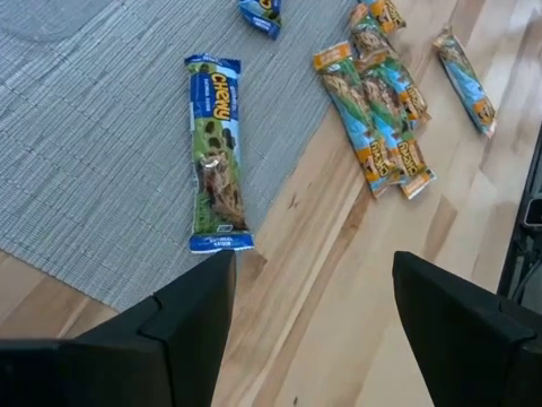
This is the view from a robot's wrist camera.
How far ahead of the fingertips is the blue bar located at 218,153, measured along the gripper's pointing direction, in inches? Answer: 5.2 in
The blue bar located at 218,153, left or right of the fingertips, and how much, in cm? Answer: 5.4 cm to the left
